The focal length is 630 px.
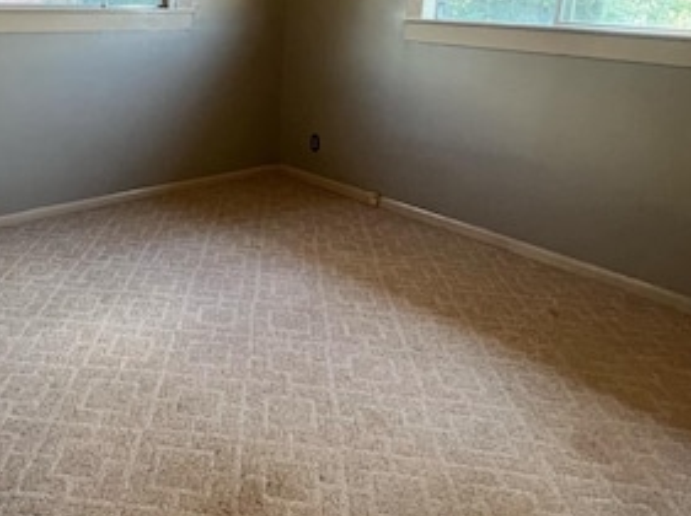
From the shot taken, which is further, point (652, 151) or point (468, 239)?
point (468, 239)

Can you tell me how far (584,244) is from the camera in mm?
3835

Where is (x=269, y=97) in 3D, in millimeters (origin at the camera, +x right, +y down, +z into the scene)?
(-614, -1274, 4833)

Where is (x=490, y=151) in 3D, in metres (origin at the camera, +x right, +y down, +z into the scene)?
(0.82, -0.67, 4.02)

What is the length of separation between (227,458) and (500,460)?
2.92 ft

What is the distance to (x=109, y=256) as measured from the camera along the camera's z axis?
3.34 meters

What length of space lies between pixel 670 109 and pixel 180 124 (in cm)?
283

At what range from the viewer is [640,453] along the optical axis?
8.21ft

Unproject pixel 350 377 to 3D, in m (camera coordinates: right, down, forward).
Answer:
(-0.02, 0.45, 2.66)

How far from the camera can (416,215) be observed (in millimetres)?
4433

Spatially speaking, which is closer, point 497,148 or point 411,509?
point 411,509

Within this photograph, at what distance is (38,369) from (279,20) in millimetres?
3277

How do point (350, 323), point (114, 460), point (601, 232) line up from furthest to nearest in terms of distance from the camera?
point (601, 232)
point (350, 323)
point (114, 460)

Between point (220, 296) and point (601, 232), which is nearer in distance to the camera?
point (220, 296)

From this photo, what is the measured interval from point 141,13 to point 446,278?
243cm

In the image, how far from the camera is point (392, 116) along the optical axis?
4.36m

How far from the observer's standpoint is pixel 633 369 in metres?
3.00

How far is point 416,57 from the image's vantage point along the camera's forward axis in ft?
13.5

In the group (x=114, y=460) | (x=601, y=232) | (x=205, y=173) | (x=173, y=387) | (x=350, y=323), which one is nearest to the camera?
(x=114, y=460)

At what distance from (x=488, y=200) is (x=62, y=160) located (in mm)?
2641

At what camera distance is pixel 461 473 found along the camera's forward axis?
7.45 ft

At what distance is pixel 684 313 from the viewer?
3579mm

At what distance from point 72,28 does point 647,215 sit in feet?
10.8
